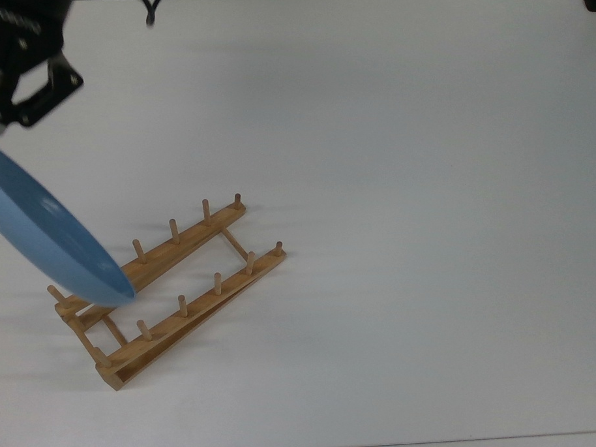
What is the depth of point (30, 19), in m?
0.409
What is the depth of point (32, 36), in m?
0.415
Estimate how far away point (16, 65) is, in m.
0.413
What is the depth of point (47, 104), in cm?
43.8
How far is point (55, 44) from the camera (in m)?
0.424
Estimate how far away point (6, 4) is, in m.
0.398
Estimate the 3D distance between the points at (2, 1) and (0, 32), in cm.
2.1
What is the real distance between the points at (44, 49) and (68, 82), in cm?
2.9
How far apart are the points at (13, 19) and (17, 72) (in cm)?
3.6
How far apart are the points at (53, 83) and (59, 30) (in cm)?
3.9
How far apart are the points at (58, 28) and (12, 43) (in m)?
0.034
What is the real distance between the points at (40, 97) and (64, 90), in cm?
1.8
